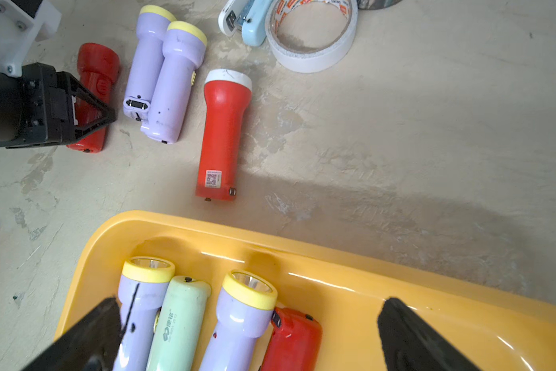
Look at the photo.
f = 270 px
Operator: Sideways move to line up with the white-headed red flashlight seen at (224, 126), please. Report lengths in cm. A rough figure will do.
Robot: 3 to the left
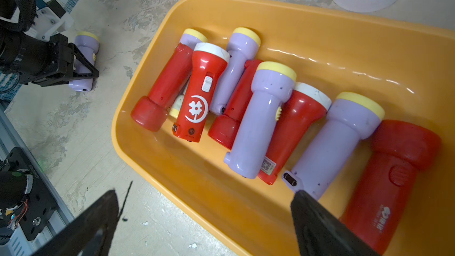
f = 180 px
Operator: Sideways move to line up with the yellow tray seen at (312, 17), please. Report lengths in cm. A rough figure will do.
Robot: 12 to the right
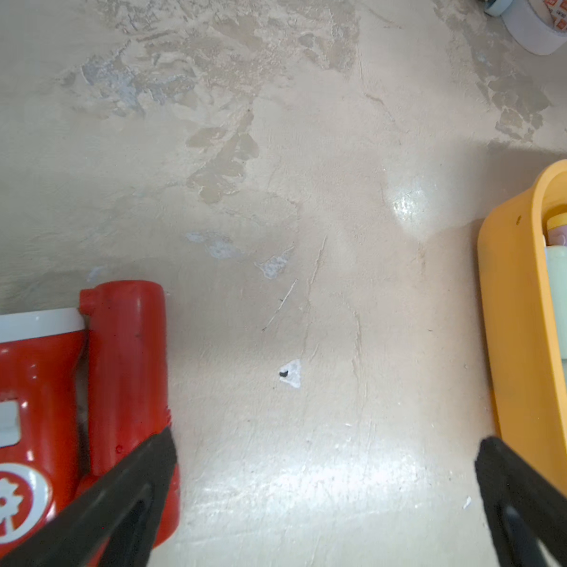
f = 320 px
Operator: Sideways move to line up with the tray seen at (507, 313), please. Report lengths in cm. A rough figure will do.
Robot: 13 to the right
